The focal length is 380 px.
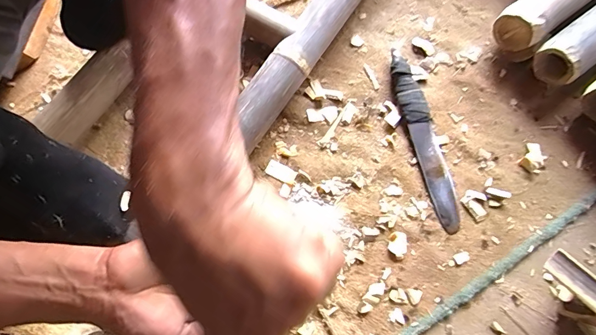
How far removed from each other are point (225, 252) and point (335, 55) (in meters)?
0.46

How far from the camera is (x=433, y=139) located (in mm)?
527

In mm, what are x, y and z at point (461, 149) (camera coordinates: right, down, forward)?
(228, -25, 529)

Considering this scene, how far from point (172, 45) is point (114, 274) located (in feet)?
0.68

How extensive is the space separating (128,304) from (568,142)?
57.4 cm

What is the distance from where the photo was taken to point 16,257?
11.52 inches

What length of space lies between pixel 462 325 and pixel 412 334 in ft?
0.20

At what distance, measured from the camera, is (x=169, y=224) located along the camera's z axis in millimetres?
178

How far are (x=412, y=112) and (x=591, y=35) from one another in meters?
0.25

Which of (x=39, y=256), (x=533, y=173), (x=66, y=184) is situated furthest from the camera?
(x=533, y=173)

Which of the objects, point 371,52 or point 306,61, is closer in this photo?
point 306,61

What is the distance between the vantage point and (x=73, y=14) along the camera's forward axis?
0.49 meters

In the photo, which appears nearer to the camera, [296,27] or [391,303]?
[391,303]

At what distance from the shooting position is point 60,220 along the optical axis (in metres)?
0.42

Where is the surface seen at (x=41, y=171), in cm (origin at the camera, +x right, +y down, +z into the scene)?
(-27.3, 0.4, 40.6)

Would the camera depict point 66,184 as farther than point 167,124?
Yes

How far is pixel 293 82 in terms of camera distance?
51.7 centimetres

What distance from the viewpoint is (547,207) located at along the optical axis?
1.643 feet

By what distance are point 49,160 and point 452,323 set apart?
0.49 metres

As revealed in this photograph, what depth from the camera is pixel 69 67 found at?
0.59 meters

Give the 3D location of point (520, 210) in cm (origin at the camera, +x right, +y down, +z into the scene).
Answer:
(29.3, 5.6, 50.1)

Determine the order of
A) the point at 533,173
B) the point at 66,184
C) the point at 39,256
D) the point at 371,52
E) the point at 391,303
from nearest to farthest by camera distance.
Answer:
1. the point at 39,256
2. the point at 66,184
3. the point at 391,303
4. the point at 533,173
5. the point at 371,52

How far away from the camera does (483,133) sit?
535mm
